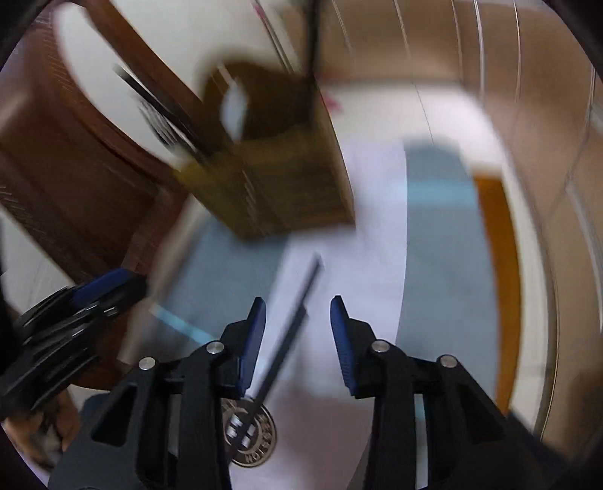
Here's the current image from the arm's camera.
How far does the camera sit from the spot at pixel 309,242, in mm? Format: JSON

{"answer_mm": 278}

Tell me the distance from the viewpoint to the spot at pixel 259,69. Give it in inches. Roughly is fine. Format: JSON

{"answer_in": 6}

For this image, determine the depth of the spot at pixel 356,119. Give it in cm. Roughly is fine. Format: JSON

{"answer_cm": 114}

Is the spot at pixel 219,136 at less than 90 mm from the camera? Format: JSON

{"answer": false}

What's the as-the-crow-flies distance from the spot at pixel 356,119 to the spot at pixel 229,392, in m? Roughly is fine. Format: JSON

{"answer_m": 1.35}

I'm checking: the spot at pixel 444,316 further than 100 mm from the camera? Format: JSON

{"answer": true}

